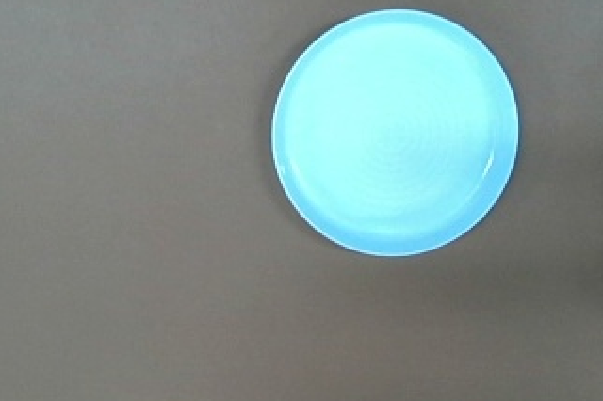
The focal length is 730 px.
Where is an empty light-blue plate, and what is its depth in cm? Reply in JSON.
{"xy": [396, 132], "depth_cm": 56.6}
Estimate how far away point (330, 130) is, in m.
0.567
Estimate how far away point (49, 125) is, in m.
0.572
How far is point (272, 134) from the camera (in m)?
0.571
